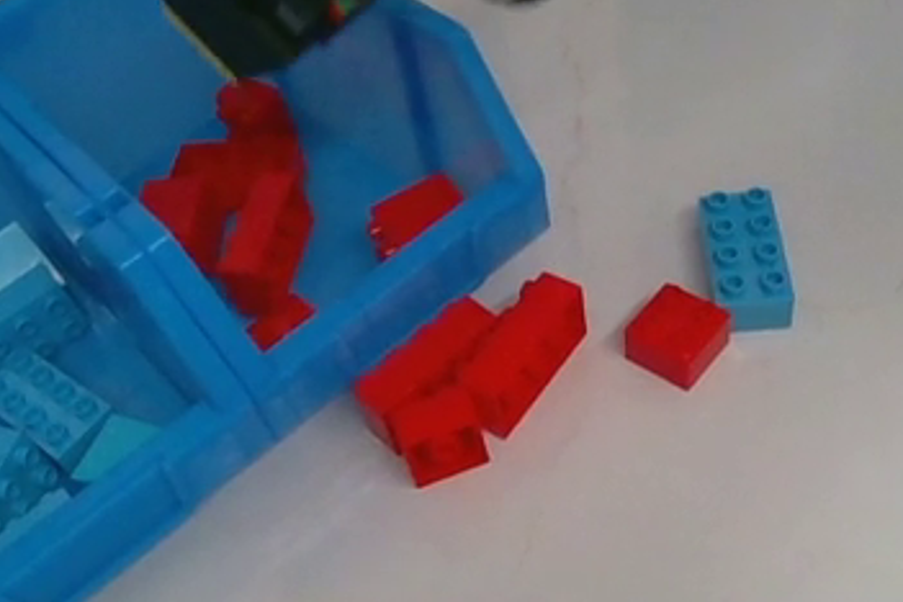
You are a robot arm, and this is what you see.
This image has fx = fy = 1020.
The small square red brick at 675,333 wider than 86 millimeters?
no
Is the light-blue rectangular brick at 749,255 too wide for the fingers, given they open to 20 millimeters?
yes
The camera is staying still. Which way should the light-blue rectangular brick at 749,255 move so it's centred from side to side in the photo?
left
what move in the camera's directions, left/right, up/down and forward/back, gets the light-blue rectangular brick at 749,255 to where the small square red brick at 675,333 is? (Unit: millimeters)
left: 35, then down: 33, then back: 18
